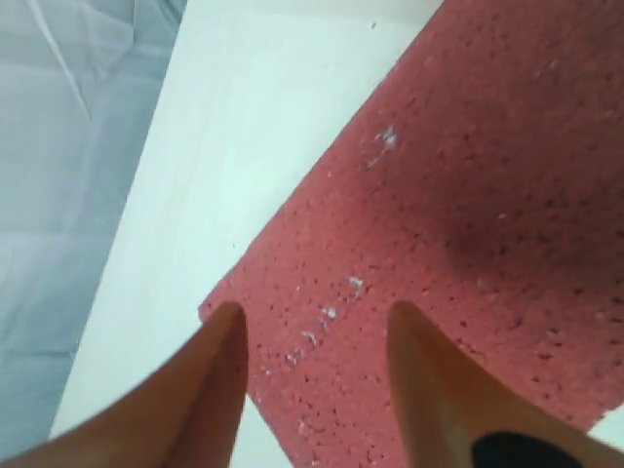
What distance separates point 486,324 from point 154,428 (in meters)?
0.110

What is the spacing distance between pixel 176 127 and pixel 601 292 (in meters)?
0.251

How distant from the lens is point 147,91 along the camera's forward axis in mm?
353

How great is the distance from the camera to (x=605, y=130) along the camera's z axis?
137mm

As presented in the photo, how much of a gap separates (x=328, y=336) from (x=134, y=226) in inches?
7.48

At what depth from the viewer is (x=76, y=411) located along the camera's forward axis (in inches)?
12.59

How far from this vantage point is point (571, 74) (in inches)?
5.63

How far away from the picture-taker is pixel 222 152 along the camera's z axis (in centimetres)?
28.3

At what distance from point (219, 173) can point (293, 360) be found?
0.136 meters

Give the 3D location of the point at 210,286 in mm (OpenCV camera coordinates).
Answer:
(-57, 42, 275)

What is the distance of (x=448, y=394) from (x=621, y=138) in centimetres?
9.9

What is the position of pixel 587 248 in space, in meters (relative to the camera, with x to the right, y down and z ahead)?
(0.078, 0.010, 0.136)

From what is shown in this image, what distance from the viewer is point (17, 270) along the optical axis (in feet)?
1.062

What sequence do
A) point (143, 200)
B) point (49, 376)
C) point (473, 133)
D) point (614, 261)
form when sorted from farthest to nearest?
point (49, 376), point (143, 200), point (473, 133), point (614, 261)

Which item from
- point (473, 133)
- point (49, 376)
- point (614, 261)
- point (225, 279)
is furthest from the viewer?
point (49, 376)

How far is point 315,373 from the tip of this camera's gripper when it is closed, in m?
0.062

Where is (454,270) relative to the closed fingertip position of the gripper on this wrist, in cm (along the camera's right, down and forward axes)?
(4.5, -1.3, 3.4)

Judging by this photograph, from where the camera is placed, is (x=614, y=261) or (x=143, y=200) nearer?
(x=614, y=261)

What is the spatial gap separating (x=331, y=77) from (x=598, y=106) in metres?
0.137

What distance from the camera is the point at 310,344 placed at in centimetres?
17.8

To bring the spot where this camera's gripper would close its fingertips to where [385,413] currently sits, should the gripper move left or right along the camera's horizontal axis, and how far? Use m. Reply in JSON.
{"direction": "right", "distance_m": 0.023}

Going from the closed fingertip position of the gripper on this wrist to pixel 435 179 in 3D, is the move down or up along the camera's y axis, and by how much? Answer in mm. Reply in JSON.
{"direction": "up", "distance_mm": 43}

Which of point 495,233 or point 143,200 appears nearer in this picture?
point 495,233

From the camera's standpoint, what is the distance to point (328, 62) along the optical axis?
25.1cm

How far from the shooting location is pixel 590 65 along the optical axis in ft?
0.461

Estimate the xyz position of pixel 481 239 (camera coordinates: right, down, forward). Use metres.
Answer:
(0.054, 0.008, 0.151)

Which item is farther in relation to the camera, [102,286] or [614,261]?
[102,286]
